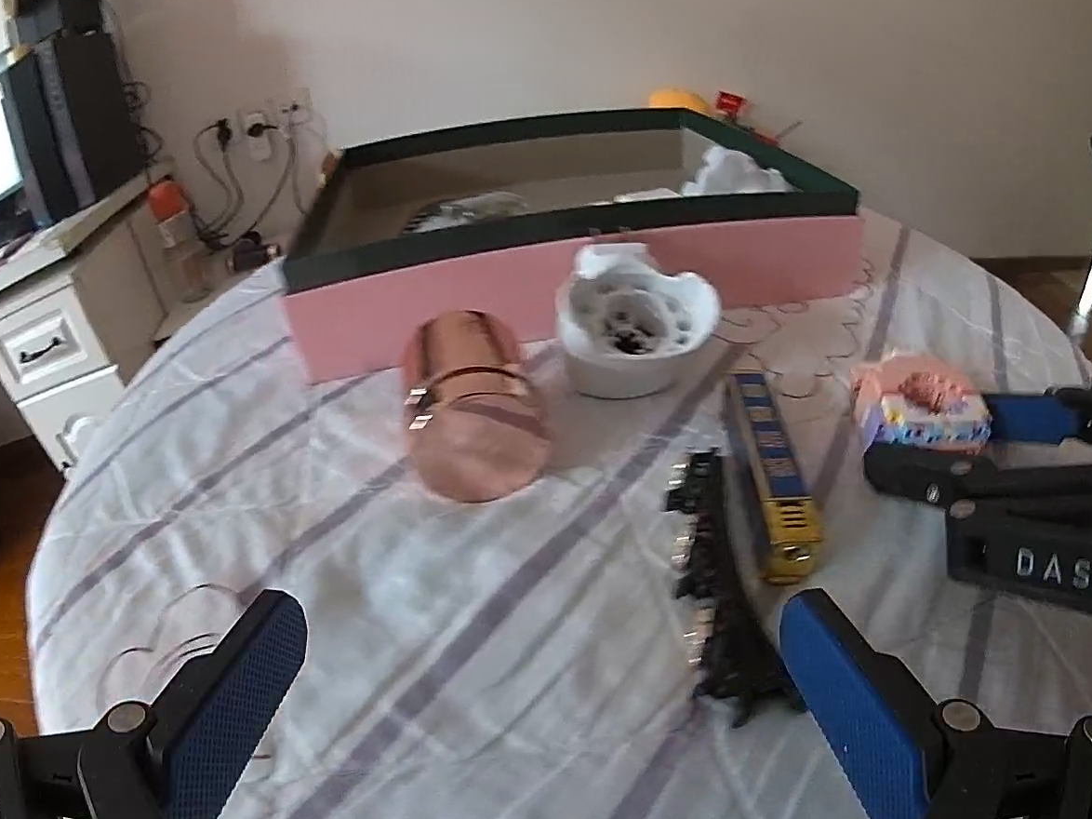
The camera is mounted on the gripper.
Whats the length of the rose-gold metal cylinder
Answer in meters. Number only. 0.067
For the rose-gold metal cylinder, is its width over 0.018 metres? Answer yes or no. Yes
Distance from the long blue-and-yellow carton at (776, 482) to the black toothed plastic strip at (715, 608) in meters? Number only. 0.043
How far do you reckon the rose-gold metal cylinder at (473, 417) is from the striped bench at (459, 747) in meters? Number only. 0.092
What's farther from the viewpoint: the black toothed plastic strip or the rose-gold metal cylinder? rose-gold metal cylinder
